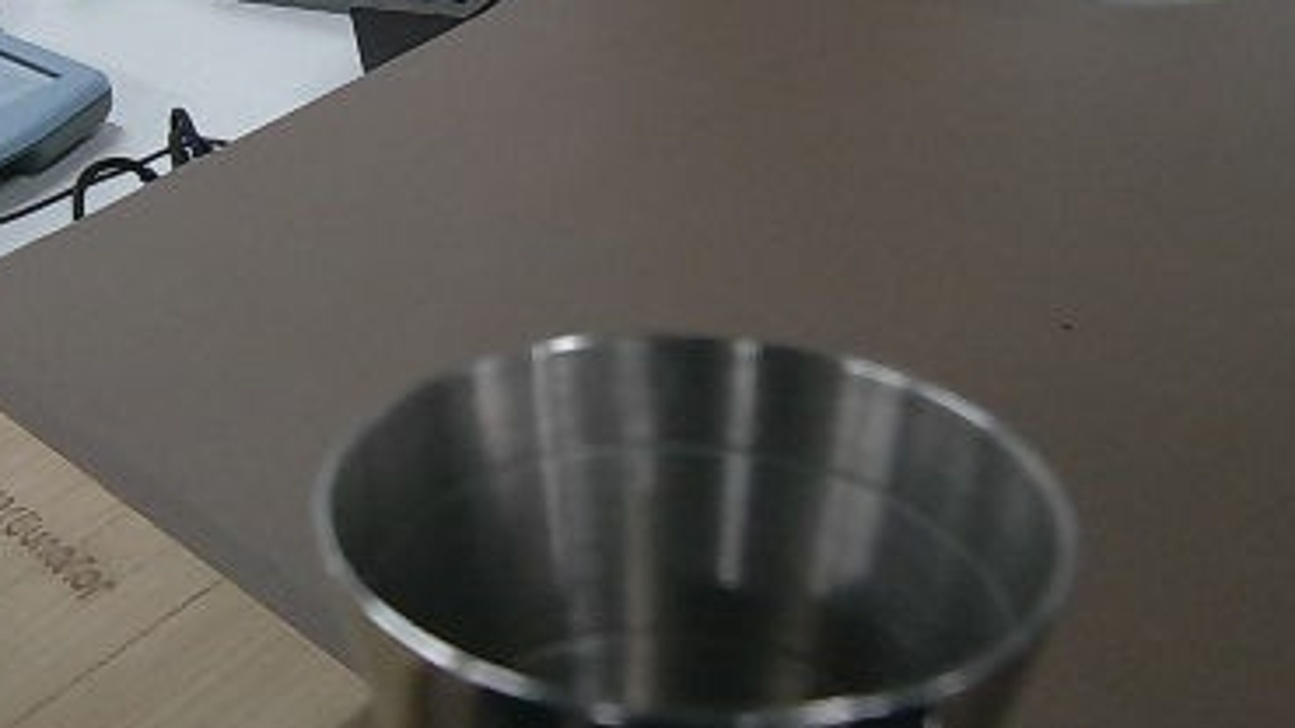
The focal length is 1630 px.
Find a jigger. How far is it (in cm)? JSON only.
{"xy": [708, 607], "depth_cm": 14.8}
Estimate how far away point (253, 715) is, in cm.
36.6
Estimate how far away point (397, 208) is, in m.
0.604
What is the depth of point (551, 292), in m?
0.536
